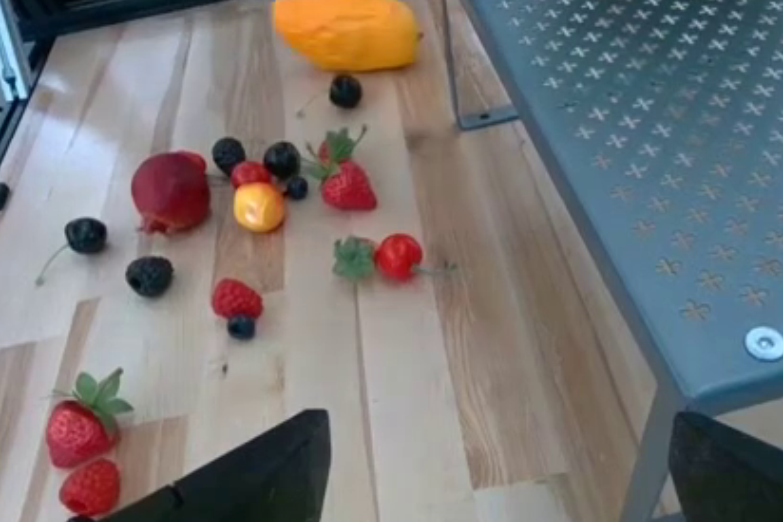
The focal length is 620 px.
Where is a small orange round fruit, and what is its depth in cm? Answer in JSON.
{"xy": [259, 211], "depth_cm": 38.1}
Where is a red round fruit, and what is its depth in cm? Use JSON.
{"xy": [398, 253], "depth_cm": 34.7}
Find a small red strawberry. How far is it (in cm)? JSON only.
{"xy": [249, 173], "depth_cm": 40.3}
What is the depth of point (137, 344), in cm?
35.3
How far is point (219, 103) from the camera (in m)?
0.494
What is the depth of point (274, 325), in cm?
34.9
